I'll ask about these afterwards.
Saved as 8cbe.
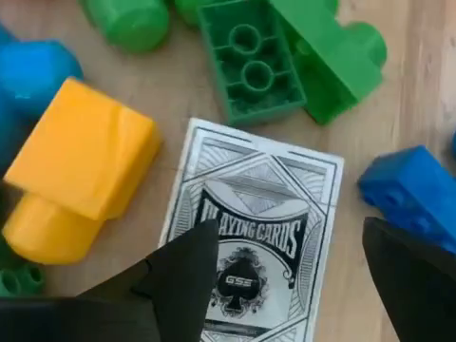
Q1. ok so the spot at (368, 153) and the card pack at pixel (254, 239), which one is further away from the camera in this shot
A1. The spot at (368, 153).

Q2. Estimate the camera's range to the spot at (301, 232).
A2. 12.0 cm.

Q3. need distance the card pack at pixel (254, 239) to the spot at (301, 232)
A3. 2.0 cm.

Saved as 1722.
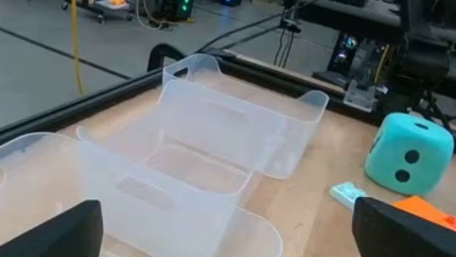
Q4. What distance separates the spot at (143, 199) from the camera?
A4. 27.7 cm.

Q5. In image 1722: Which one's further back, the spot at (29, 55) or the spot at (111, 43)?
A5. The spot at (111, 43).

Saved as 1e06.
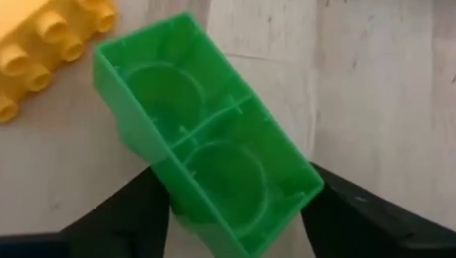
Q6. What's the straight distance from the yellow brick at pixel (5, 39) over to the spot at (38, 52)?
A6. 1.4 cm.

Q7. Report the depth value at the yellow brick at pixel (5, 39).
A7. 8.9 cm.

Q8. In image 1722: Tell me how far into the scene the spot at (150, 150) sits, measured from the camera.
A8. 45.4 cm.

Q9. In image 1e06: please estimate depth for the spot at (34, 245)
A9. 3.4 cm.

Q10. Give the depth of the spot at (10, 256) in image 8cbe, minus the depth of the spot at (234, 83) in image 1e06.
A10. 2.6 cm.

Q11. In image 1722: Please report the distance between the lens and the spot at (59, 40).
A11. 343.9 cm.

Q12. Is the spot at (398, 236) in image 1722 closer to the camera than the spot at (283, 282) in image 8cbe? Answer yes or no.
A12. Yes.

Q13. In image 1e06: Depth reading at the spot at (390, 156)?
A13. 12.7 cm.

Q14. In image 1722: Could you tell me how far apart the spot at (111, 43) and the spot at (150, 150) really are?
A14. 356.1 cm.

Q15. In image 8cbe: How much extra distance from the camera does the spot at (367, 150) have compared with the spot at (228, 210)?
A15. 2.6 cm.

